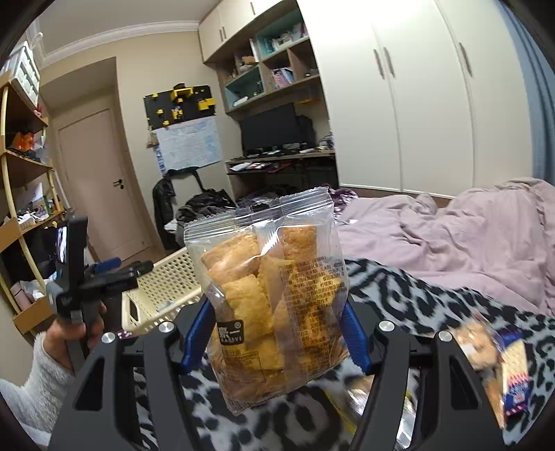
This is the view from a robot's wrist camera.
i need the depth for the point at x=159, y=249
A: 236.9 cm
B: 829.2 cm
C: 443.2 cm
A
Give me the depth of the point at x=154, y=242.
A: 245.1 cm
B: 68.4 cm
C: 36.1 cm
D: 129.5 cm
A
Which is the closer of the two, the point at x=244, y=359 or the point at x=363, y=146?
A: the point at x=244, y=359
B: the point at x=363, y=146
A
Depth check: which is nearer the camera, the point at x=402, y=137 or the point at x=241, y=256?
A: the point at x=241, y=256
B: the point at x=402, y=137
A
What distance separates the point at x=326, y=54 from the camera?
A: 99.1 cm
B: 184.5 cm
A
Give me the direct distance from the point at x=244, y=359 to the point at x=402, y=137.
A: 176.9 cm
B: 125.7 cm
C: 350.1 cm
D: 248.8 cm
B
